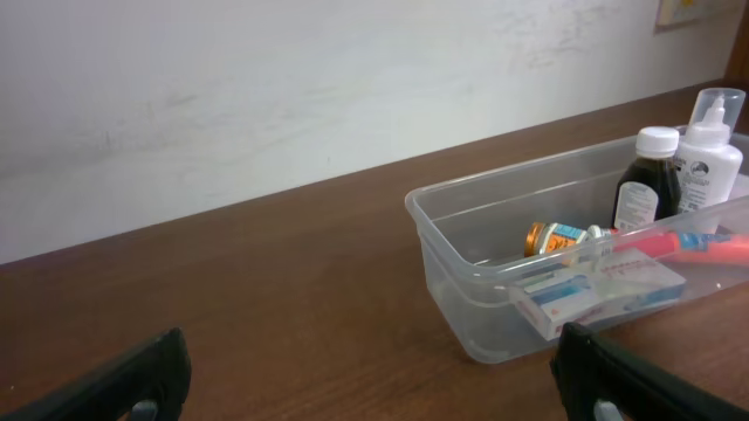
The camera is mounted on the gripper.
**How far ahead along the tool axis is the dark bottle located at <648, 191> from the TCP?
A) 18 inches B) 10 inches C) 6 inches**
B)

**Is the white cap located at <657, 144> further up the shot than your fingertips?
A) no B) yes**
B)

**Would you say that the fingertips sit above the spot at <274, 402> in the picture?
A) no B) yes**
B)

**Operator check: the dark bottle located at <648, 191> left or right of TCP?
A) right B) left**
A)

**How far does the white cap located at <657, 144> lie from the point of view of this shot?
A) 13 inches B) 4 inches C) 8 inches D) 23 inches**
A)

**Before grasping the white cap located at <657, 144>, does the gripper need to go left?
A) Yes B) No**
B)

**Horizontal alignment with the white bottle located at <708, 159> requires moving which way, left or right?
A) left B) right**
B)

